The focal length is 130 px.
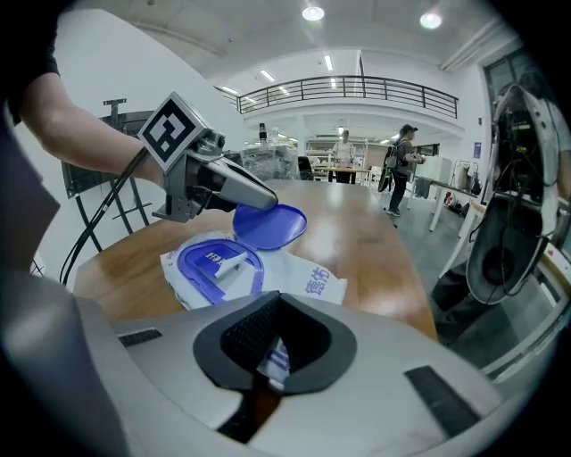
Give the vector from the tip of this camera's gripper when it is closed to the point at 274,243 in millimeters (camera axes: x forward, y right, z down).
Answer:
(53, -3, -34)

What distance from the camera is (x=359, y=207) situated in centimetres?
35.6

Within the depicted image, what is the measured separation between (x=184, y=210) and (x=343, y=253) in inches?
9.34

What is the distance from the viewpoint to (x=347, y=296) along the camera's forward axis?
0.124 meters

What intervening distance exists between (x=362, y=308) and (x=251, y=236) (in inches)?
5.88

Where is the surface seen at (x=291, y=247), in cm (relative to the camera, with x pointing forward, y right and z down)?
(20.6, 1.4, 3.2)

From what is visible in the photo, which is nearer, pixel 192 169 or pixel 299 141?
pixel 192 169

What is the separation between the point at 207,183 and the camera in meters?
0.150

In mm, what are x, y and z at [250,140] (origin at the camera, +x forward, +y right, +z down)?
(4418, -1193, -3216)

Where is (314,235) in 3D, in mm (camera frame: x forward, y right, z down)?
(236, 57, 14)

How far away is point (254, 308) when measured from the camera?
0.248 ft

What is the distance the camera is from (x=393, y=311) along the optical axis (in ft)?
0.323

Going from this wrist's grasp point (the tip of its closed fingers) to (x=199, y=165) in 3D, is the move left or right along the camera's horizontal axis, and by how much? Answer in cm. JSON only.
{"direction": "left", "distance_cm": 9.3}

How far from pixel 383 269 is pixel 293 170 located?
1406 mm

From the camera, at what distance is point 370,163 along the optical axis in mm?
4865

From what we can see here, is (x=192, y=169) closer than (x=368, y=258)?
Yes

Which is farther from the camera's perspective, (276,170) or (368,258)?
(276,170)

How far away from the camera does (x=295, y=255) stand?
0.620 ft

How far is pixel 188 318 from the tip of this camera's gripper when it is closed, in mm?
68

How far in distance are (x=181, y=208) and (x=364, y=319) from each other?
22.4cm

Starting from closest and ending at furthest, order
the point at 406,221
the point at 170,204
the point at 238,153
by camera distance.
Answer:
the point at 170,204 < the point at 238,153 < the point at 406,221

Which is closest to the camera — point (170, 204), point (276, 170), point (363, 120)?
point (170, 204)

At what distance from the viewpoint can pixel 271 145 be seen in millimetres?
1138

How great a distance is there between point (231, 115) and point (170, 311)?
3.550 meters

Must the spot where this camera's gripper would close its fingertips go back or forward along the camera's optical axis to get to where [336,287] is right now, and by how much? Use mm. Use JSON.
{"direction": "forward", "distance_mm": 21}

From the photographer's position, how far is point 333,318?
0.061 m

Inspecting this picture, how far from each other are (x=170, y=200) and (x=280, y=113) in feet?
16.242
